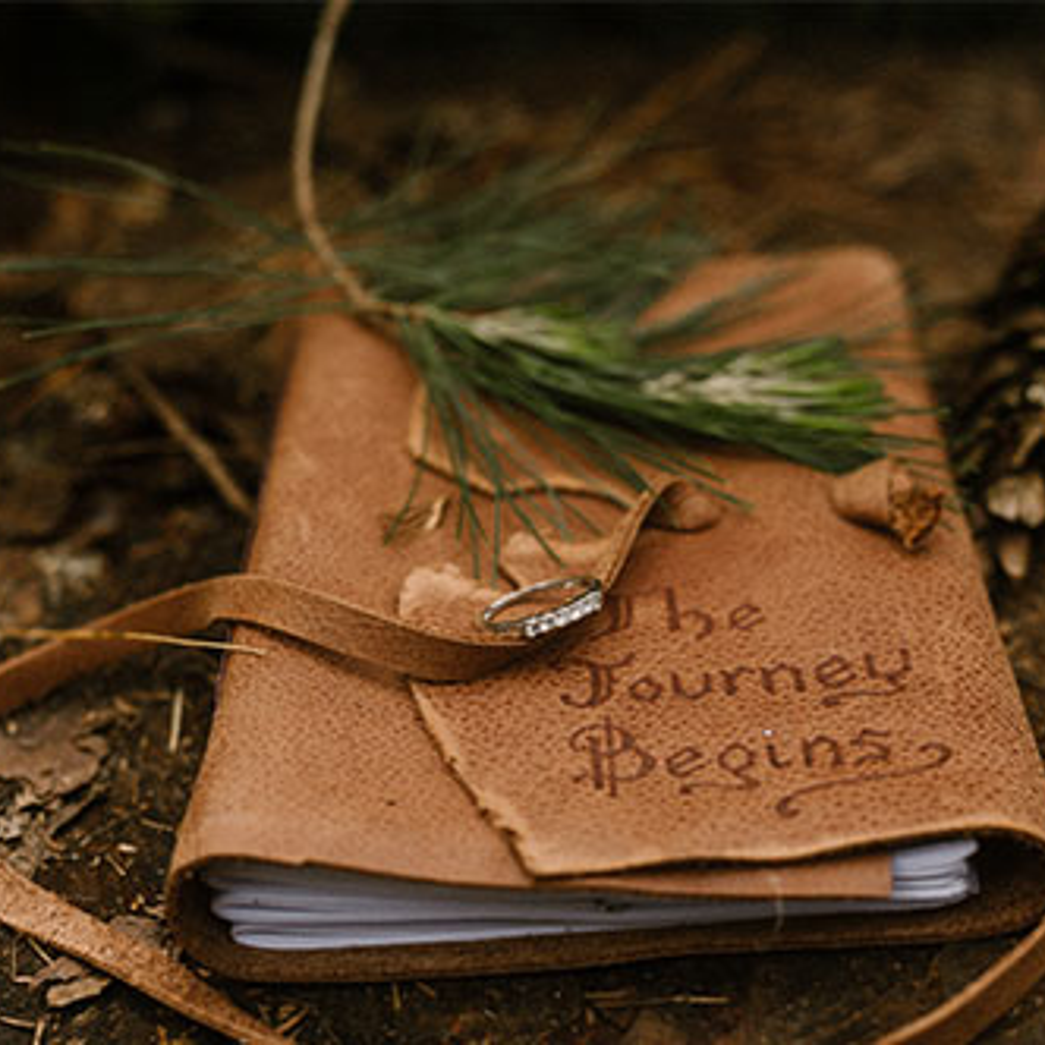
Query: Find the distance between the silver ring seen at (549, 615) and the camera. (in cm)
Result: around 34.2 cm
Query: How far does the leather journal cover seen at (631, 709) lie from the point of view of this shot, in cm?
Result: around 33.8 cm
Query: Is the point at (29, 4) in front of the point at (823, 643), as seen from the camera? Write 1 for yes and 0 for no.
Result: 0
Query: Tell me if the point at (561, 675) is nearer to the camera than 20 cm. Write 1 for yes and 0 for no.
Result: 0
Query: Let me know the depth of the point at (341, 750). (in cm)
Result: around 33.1 cm
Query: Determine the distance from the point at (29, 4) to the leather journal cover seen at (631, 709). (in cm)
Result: around 28.6 cm
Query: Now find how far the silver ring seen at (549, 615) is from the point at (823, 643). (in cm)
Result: around 4.5 cm
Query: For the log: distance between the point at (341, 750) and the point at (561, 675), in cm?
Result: around 3.8 cm
